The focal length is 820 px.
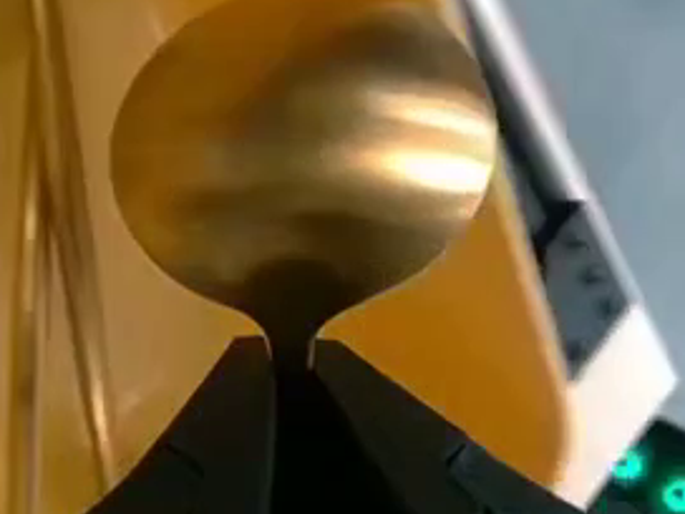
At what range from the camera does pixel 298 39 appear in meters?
0.096

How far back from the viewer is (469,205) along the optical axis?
10.0cm

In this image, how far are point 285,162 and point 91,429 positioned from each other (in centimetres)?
13.5

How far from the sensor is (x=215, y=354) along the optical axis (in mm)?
213

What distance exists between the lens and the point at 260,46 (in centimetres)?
9.7

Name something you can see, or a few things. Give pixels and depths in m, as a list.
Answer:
- gold metal spoon [305, 154]: 0.094 m

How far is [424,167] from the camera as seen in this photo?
97 millimetres

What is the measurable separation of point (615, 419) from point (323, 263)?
0.939 feet

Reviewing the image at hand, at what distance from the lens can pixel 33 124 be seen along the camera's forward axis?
17.4cm

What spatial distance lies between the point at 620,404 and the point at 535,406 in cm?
17.0

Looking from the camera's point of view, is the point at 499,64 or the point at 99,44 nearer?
the point at 99,44

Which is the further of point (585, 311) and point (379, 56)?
point (585, 311)

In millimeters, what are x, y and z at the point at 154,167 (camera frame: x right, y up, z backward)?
(-23, 11, -96)

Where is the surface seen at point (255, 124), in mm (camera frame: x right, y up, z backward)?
(-10, 15, -94)

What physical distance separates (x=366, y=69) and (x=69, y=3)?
4.05 inches

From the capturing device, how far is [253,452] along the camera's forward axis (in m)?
0.073

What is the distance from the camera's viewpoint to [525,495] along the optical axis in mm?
69
